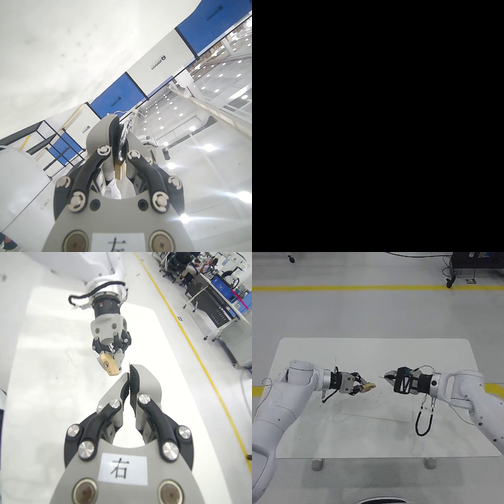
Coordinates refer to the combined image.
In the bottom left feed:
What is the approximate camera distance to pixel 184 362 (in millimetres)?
1768

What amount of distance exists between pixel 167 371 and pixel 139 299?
2.284 m

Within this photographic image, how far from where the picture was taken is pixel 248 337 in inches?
84.92

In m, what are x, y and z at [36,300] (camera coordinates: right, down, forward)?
(-0.349, -0.302, 0.400)

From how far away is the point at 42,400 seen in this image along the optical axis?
278mm

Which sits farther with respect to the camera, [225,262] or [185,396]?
[225,262]

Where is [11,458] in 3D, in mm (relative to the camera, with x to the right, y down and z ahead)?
(-239, 168, 213)

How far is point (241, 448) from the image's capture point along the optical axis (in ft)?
4.679

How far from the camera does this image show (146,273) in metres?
2.966

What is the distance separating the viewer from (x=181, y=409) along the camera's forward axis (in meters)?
0.404

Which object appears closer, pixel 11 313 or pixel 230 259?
pixel 11 313

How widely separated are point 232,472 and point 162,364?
1743 mm

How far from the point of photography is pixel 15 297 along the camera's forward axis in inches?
44.00

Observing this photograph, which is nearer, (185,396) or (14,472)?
(14,472)

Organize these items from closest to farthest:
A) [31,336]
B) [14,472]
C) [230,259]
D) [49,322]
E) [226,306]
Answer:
[14,472] → [31,336] → [49,322] → [226,306] → [230,259]

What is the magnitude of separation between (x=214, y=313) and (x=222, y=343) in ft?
2.504

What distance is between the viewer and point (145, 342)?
19.44 inches

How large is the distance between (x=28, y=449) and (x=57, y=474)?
0.083 meters

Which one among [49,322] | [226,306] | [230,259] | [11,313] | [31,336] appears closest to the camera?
[31,336]

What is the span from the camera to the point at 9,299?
42.69 inches

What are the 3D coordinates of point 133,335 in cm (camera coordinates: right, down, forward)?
(3.8, -18.3, 48.7)

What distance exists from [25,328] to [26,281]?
174.0 centimetres

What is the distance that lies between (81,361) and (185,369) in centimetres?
169.2
